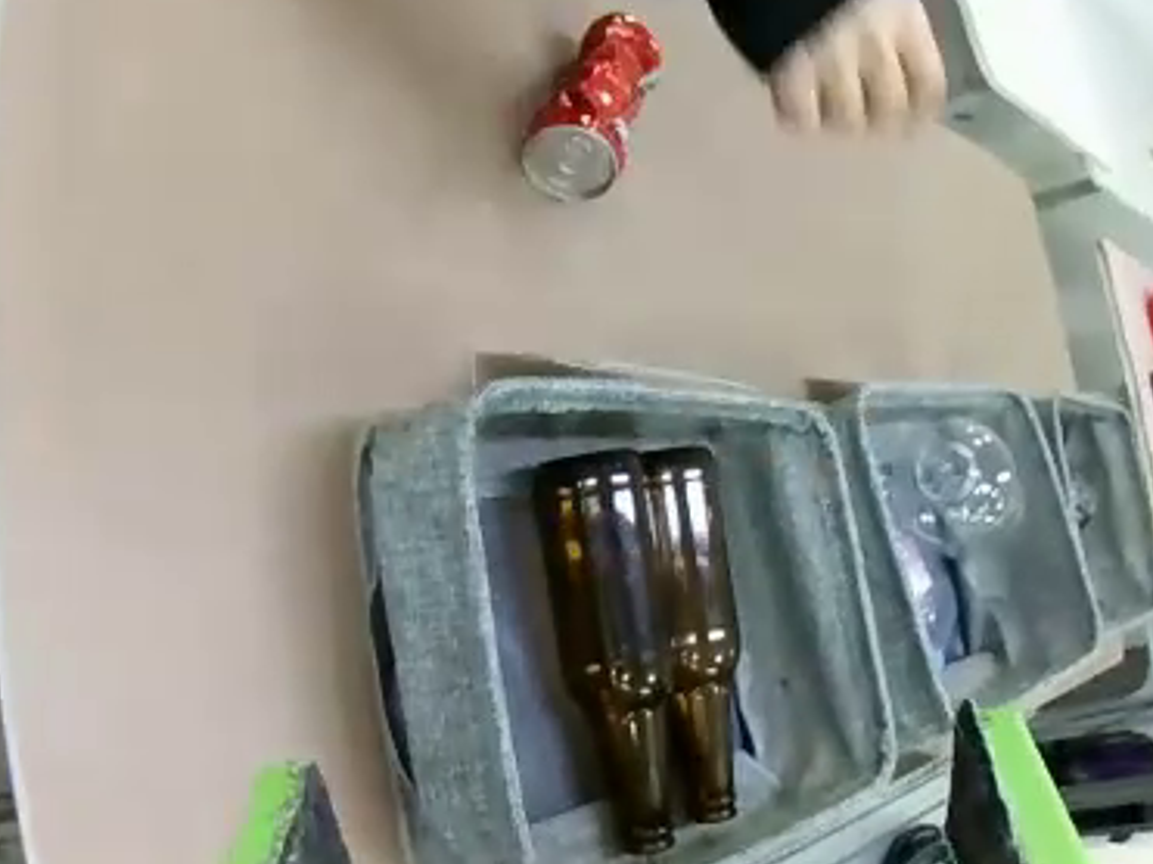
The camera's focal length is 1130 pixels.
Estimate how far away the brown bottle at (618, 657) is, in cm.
56.6
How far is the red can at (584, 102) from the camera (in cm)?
62.8
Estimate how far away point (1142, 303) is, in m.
2.105
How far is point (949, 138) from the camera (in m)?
1.128
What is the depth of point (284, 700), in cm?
42.9
